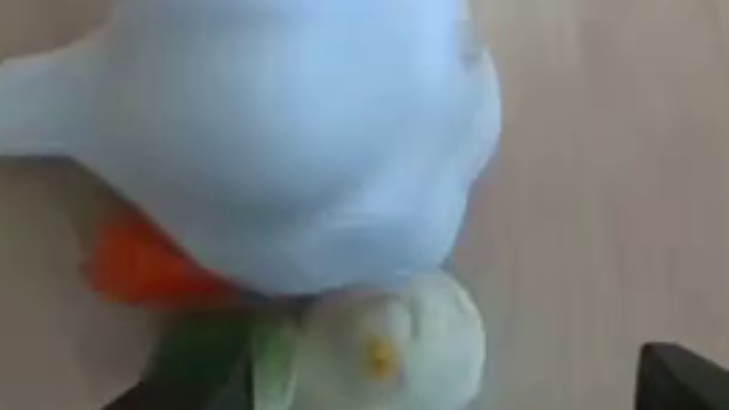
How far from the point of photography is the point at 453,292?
0.491ft

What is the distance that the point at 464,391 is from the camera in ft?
0.500

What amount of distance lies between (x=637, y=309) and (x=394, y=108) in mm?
80

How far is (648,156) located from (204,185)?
0.285 feet

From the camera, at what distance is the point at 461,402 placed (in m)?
0.153

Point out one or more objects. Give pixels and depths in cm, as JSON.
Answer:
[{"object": "white garlic bulb", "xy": [281, 57], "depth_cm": 9.5}]

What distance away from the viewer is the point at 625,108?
0.154 meters

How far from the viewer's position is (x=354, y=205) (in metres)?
0.106

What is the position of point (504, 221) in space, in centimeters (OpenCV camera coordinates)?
(2.4, 0.3, 15.6)

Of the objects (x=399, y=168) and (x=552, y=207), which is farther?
(x=552, y=207)

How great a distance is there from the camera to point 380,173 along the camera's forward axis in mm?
107

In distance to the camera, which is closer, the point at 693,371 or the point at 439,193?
the point at 693,371

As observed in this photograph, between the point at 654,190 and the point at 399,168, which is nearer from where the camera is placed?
the point at 399,168

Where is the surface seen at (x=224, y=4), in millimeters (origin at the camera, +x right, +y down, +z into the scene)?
(-14, -20, 94)

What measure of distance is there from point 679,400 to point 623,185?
70 millimetres

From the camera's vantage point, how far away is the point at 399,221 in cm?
11.1

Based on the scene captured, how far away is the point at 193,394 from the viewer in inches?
3.34
